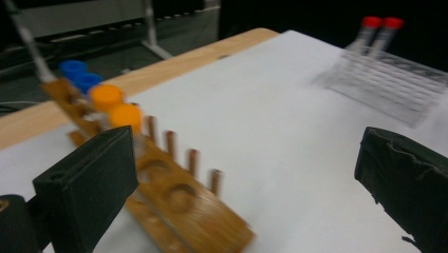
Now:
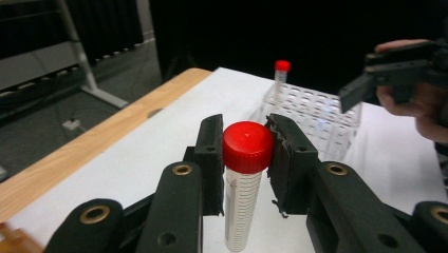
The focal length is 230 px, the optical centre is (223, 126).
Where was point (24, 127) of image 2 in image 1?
[91, 67]
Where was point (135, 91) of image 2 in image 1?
hidden
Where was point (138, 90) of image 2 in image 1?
hidden
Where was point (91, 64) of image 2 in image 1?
[155, 21]
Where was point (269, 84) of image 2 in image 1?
[341, 52]
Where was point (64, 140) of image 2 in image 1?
hidden
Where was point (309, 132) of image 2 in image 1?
[383, 94]
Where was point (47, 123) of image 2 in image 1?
[109, 68]
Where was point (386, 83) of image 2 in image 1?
out of view
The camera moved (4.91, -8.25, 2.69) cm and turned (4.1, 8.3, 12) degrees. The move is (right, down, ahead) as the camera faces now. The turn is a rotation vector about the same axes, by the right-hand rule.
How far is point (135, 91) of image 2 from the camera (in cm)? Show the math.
Match in image 1: hidden, so can't triangulate
Depth ≈ 175.2 cm
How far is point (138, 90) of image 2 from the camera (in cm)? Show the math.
Match in image 1: hidden, so can't triangulate
Depth ≈ 177.3 cm
